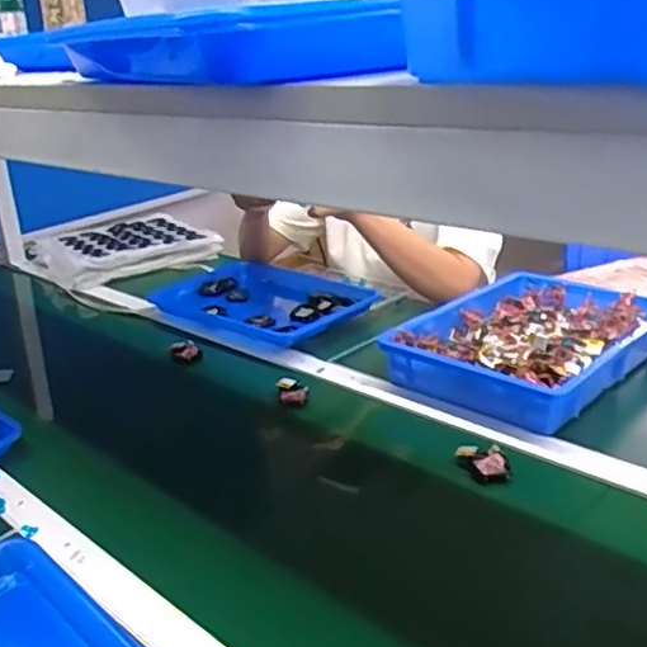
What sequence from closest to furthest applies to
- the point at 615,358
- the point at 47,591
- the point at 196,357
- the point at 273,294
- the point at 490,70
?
1. the point at 490,70
2. the point at 47,591
3. the point at 615,358
4. the point at 196,357
5. the point at 273,294

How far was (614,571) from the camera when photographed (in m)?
1.27

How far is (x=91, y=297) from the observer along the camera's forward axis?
1316 mm

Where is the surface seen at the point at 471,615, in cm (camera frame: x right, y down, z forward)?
(26.4, 53.0, 133.6)

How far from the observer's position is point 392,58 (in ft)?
0.98

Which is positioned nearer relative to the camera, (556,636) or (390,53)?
(390,53)

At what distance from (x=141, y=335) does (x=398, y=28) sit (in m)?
1.01

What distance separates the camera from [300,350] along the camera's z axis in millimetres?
1009

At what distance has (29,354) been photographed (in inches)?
59.46

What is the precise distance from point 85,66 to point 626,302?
0.81 meters

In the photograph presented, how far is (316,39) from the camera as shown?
11.93 inches

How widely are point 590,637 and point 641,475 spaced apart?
676 millimetres

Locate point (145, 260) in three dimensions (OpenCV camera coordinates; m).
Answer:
(-0.347, -0.122, 1.376)

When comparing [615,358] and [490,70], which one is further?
[615,358]

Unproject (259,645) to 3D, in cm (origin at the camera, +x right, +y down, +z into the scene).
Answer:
(-9.9, 49.2, 109.6)

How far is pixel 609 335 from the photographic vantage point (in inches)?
36.65

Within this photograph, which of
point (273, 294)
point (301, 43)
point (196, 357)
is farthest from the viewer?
point (273, 294)

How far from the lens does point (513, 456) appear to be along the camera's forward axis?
752 mm

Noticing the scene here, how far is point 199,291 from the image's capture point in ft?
3.95

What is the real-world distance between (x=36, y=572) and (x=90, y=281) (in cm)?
74.2

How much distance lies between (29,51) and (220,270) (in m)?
0.60

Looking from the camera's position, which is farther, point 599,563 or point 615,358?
point 599,563

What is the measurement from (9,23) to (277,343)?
0.52 m
